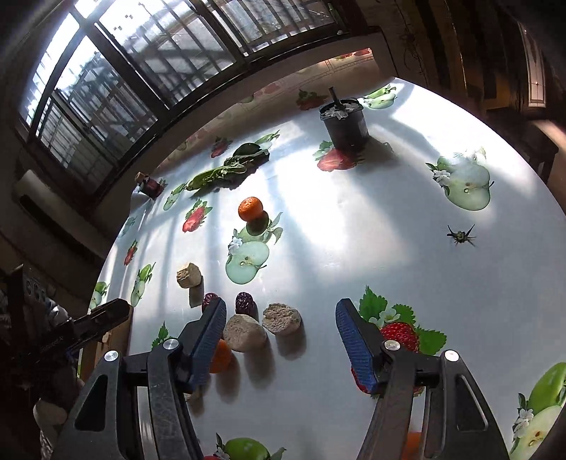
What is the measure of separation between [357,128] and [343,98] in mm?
221

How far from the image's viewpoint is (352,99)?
244mm

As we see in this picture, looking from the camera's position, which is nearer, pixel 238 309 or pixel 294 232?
pixel 238 309

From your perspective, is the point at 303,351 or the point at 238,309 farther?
the point at 238,309

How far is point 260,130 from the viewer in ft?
1.52

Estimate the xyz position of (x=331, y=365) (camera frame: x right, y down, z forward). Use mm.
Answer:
(40, 92, 144)

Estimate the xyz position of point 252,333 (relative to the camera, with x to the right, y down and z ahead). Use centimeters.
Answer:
(-2.2, 7.2, 16.5)

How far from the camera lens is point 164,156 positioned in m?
1.19

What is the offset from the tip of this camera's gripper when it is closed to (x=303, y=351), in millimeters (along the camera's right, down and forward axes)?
(18, 51, 31)

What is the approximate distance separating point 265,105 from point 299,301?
484mm

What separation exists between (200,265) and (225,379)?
15.8 cm

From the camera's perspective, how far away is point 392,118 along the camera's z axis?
26.5cm

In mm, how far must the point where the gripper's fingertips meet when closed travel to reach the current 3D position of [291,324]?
45

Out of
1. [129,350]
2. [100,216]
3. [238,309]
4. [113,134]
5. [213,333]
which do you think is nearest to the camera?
[213,333]

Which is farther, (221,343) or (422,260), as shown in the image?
(221,343)

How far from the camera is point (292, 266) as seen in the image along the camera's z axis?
213 mm

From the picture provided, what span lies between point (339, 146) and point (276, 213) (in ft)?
0.44

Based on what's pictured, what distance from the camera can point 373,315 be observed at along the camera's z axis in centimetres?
15.0

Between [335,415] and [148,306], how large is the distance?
12.42 inches

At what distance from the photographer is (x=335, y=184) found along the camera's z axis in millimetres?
247

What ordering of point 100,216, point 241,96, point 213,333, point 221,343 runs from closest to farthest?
1. point 213,333
2. point 221,343
3. point 241,96
4. point 100,216

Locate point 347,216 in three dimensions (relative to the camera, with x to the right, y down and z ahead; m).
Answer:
(0.069, -0.029, 0.214)

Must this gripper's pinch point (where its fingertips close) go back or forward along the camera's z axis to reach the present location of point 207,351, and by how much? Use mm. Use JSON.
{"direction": "back", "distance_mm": 52}

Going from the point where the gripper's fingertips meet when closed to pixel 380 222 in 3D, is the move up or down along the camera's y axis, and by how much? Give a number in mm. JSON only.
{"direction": "up", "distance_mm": 58}

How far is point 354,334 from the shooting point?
76 mm

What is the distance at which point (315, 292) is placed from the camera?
185 millimetres

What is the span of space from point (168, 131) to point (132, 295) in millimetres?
1124
